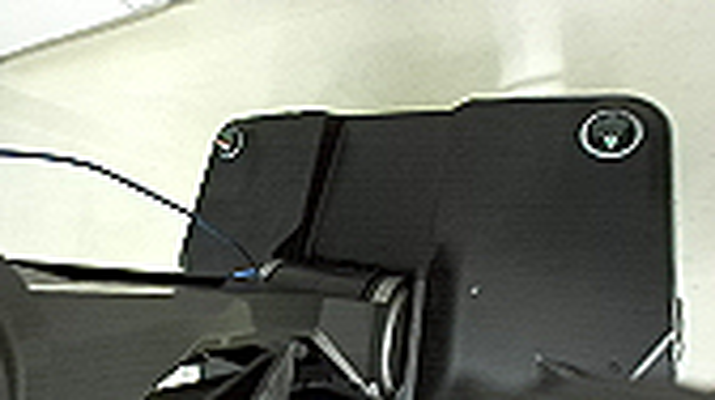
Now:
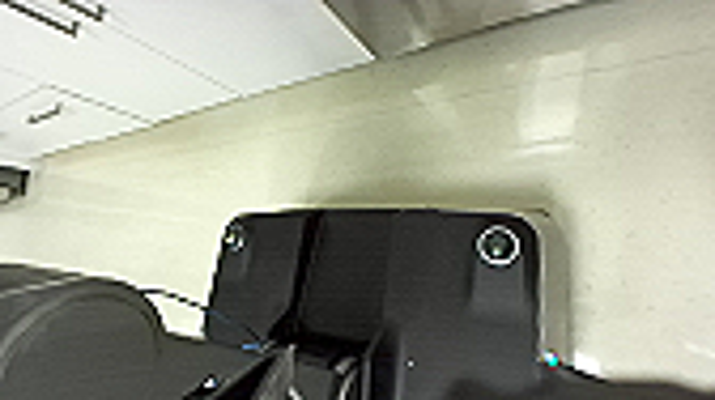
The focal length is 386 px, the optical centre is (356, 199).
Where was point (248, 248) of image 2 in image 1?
[246, 156]
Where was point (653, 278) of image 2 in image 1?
out of view
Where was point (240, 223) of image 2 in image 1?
[236, 126]
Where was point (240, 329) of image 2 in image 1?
[234, 249]
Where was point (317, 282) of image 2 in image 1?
[336, 198]
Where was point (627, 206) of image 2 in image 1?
out of view
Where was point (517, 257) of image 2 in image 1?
[639, 145]
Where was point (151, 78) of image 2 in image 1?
out of view
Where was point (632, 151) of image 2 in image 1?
out of view
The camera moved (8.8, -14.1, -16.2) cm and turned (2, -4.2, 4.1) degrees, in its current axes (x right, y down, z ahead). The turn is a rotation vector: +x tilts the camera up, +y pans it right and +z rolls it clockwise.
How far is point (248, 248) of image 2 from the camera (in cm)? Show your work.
In image 1: (246, 156)
Lens distortion: small
Without the rotation = (246, 156) rotated by (-2, 4.2, -4.1) degrees = (274, 177)
Parallax in y = 177 - 248 = -71 px
Pixels from centre = 177 - 199 = -22 px
Depth = (focal length · move down - pixels from centre · move ahead) / parallax = (386 · (-14.1) - (-22) · (-16.2)) / (-71) = (-5442.6 - 356.4) / (-71) = -5799 / (-71) = 81.7 cm
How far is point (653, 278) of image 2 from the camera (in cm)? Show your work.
In image 1: out of view, so can't triangulate
Depth ≈ 67.8 cm
